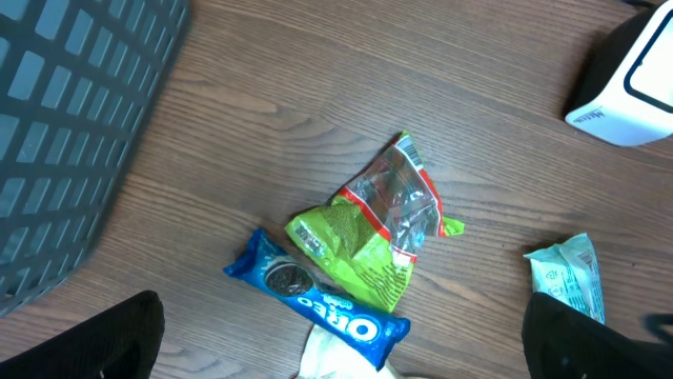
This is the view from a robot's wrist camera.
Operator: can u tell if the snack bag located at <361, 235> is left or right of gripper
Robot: right
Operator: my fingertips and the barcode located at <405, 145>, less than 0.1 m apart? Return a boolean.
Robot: false
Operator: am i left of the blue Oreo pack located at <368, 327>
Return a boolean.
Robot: true
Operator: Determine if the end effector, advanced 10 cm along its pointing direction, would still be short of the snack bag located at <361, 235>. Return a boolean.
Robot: true
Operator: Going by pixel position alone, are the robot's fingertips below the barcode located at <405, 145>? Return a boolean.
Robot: true
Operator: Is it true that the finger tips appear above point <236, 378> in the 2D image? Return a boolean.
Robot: true
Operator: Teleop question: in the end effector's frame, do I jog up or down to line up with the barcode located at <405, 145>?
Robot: down
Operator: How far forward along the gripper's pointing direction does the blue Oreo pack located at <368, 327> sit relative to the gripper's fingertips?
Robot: ~17.6 cm
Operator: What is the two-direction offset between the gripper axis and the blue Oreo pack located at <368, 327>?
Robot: right by 3.1 cm, then down by 20.2 cm
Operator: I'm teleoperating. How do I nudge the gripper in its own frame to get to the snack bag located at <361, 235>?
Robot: right by 2.4 cm, then down by 12.1 cm, then forward by 22.0 cm
